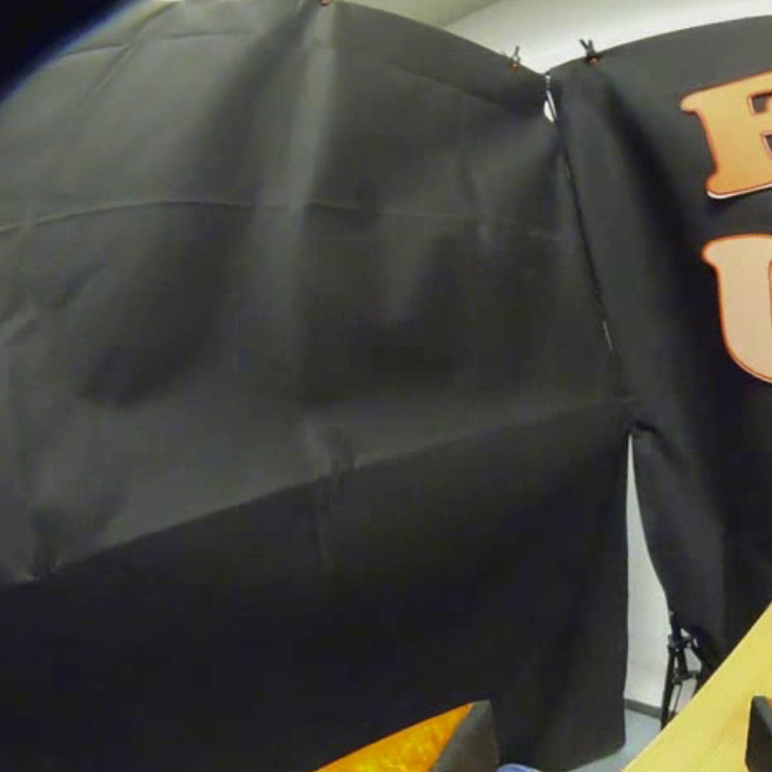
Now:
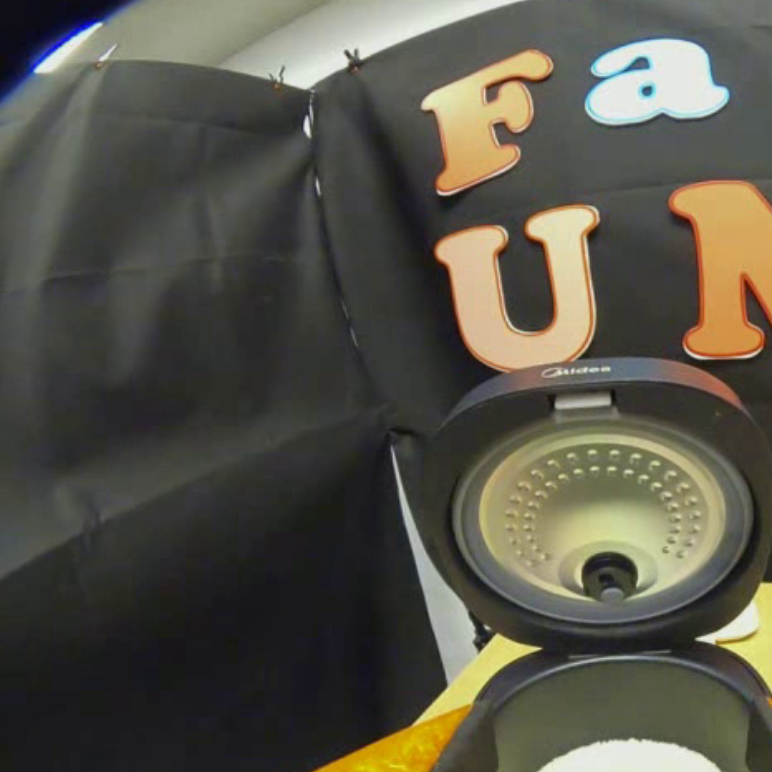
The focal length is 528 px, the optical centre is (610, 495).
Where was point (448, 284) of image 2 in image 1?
[714, 287]
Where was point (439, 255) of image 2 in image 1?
[707, 257]
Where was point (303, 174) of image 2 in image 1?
[556, 155]
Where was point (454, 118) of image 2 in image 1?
[721, 123]
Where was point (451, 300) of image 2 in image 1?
[716, 303]
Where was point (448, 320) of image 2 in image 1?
[706, 323]
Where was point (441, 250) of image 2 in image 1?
[710, 253]
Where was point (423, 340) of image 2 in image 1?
[672, 339]
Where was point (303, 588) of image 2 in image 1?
[531, 571]
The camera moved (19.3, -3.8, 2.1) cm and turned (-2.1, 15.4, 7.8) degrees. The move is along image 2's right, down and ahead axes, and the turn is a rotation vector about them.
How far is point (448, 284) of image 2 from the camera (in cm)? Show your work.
In image 1: (714, 287)
Lens distortion: too large to triangulate
Depth by eye ≈ 89.3 cm
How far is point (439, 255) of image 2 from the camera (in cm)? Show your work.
In image 1: (707, 257)
Lens distortion: too large to triangulate
Depth by eye ≈ 86.0 cm
